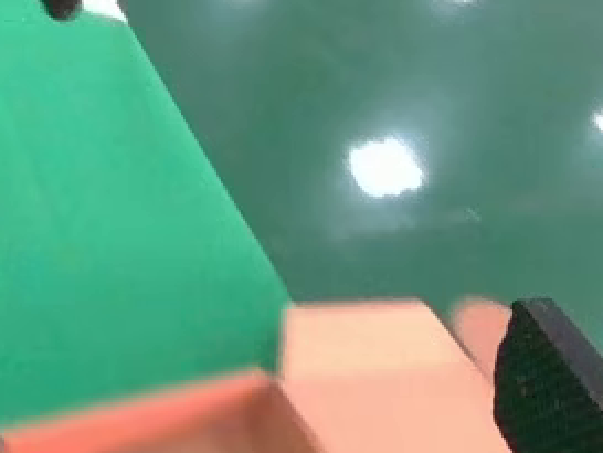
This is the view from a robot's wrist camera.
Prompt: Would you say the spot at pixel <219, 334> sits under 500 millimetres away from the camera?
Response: nope

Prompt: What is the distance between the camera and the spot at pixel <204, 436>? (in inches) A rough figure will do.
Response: The camera is separated from the spot at pixel <204, 436> by 23 inches.

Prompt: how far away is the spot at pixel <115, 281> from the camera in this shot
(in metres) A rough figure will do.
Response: Seen from the camera, the spot at pixel <115, 281> lies at a depth of 0.67 metres.

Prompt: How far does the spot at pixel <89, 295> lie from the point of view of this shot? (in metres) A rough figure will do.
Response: From the viewpoint of this photo, the spot at pixel <89, 295> is 0.65 metres away.

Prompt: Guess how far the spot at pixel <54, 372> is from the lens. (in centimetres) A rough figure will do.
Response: The spot at pixel <54, 372> has a depth from the camera of 60 centimetres.

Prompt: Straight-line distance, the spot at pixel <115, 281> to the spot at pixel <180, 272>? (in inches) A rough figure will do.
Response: The estimated distance from the spot at pixel <180, 272> to the spot at pixel <115, 281> is 2 inches.

